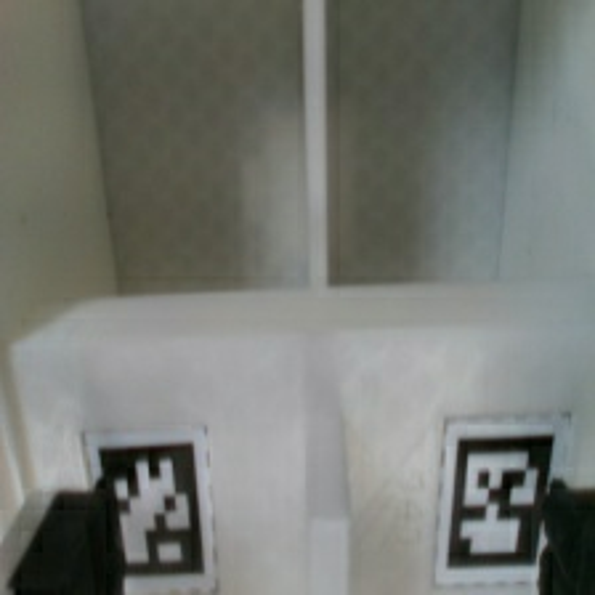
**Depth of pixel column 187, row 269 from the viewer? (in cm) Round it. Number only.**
14

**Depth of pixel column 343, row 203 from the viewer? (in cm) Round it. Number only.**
14

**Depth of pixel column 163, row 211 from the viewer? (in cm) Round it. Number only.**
14

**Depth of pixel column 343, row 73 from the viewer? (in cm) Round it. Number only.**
13

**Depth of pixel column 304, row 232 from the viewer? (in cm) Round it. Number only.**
14

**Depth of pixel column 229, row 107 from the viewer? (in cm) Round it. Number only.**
13

